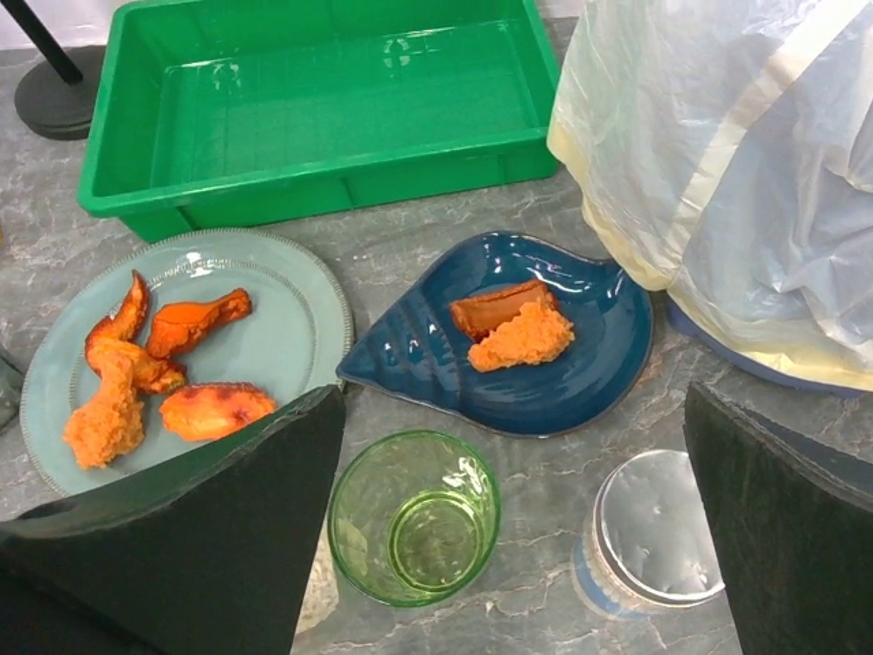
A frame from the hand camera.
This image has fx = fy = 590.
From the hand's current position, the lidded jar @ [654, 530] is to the right.
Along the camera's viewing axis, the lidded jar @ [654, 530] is 222mm out.
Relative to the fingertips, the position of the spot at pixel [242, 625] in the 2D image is lower.
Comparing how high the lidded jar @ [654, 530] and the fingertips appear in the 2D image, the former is lower.
